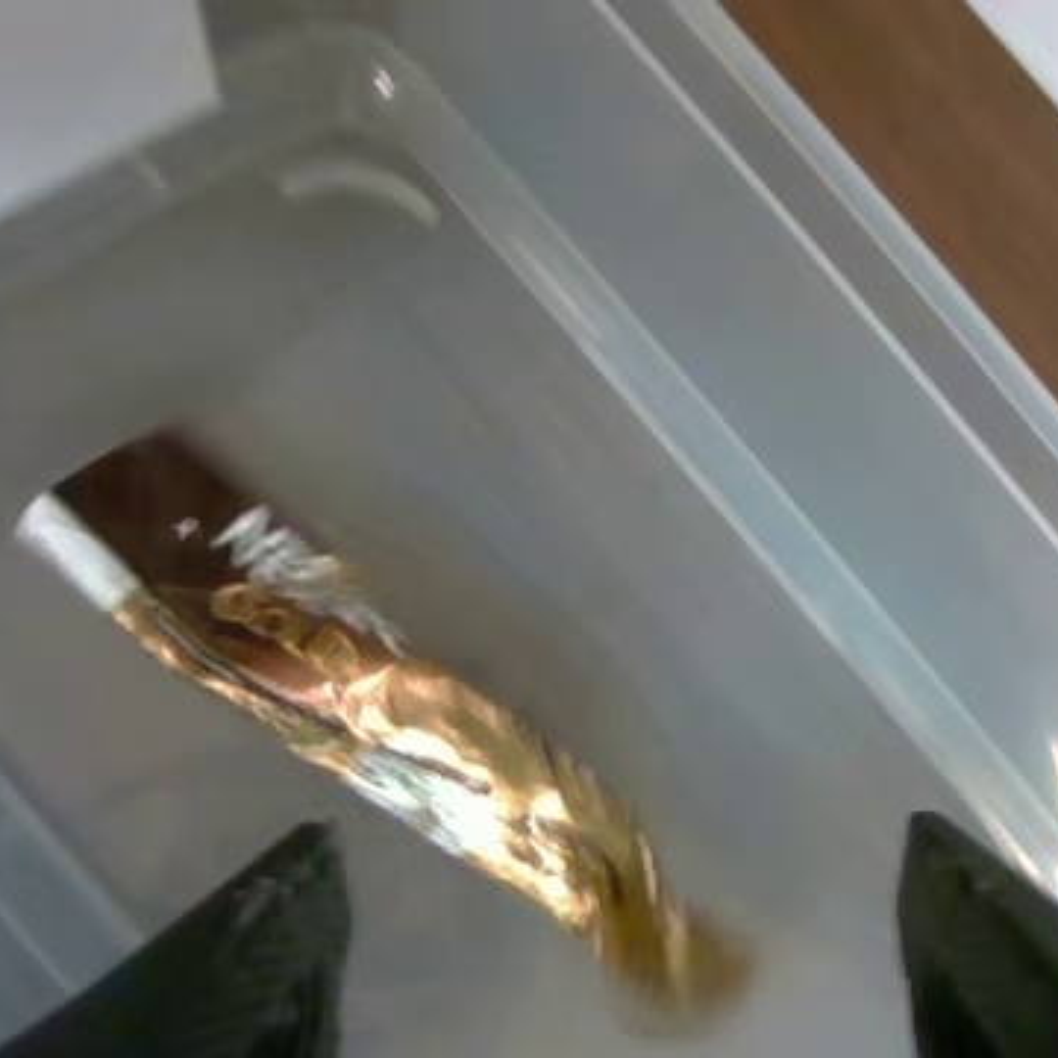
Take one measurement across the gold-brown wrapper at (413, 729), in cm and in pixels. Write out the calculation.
True size ≈ 15.0 cm
Endpoints: (217, 589), (747, 969)
Size in the image = √((747 − 217)² + (969 − 589)²) = 652 px
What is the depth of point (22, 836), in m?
0.191
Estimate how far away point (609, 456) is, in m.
0.251
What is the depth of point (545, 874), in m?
0.177
